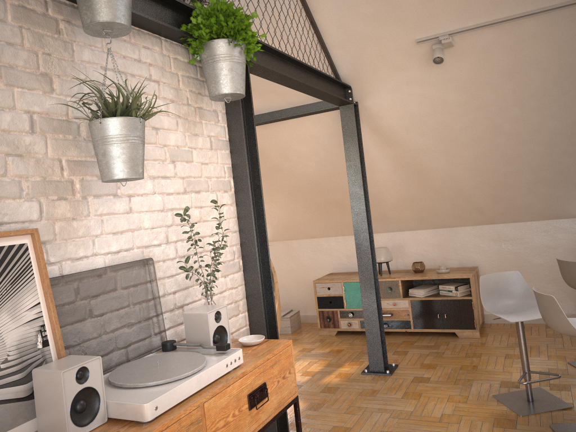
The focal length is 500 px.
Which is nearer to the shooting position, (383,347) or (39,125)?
(39,125)

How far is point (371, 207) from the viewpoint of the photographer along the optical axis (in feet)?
18.5

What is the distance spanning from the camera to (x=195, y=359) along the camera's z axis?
5.62ft

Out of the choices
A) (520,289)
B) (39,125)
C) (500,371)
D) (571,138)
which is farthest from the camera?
(571,138)

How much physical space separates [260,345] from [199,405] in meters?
0.56

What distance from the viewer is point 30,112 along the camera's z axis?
5.33 feet

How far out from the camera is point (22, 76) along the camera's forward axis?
161cm

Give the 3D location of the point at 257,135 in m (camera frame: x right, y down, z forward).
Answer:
(-0.31, -0.60, 5.08)

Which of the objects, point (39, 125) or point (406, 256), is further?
point (406, 256)

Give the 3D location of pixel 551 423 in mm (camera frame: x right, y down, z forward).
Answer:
(1637, 1419, 3096)

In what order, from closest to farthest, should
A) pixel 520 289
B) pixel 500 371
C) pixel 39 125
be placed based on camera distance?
1. pixel 39 125
2. pixel 520 289
3. pixel 500 371

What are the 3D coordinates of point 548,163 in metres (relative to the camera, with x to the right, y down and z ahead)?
(2.40, -0.29, 4.59)

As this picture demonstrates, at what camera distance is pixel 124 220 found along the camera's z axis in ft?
6.36

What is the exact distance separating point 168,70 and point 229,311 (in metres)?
1.20

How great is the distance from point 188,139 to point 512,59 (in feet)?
9.01

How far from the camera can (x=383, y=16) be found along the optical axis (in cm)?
375

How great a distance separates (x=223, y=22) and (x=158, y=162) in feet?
2.36

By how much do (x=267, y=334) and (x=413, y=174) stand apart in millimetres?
2900

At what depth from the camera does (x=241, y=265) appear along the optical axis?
8.68ft

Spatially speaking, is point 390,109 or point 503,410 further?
point 390,109

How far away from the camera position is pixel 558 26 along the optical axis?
11.6 feet

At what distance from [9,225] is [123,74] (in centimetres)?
79

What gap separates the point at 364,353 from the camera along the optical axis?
16.1 ft
